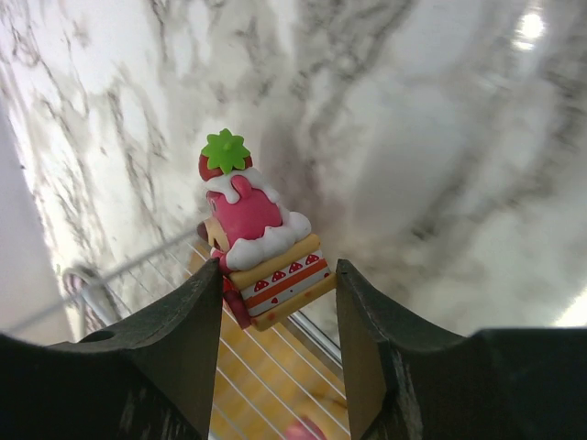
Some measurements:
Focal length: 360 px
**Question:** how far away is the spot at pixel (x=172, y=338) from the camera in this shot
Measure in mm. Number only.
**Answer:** 79

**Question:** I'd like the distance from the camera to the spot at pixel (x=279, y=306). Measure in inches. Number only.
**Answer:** 5.3

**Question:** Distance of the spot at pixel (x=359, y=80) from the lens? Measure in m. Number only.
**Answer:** 0.137

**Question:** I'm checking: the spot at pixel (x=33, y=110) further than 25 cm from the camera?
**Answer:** yes

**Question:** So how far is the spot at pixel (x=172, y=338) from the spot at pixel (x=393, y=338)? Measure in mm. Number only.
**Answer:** 47

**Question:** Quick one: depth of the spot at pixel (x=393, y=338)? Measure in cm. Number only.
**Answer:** 7.0

